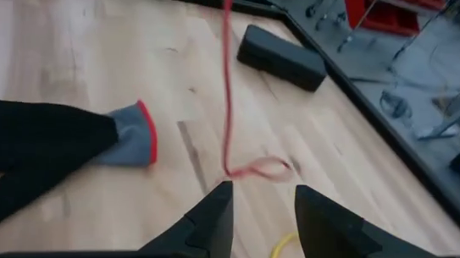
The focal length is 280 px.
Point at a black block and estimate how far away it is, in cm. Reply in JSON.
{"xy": [283, 56], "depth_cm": 46.1}
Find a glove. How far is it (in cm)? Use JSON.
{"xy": [48, 150], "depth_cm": 23.4}
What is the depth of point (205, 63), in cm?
43.2
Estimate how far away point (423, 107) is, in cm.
273.8
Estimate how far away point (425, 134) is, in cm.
233.8
